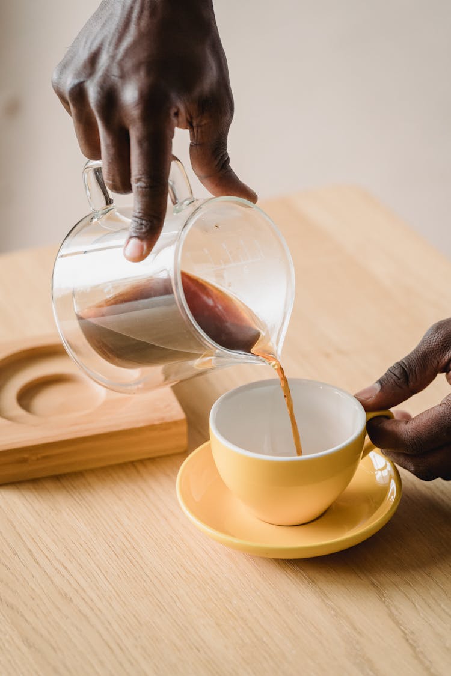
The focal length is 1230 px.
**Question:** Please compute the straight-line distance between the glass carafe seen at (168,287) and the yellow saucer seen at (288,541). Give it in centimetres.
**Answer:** 16.3 cm

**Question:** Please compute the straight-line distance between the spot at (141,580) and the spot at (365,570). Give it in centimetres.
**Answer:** 12.7 cm

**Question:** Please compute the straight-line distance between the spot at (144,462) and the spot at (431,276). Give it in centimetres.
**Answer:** 33.5 cm

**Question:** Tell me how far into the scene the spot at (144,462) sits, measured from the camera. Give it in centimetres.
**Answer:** 79.6 cm

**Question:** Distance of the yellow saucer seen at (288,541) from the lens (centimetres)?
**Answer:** 71.2 cm

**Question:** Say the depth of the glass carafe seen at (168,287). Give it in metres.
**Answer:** 0.682 m

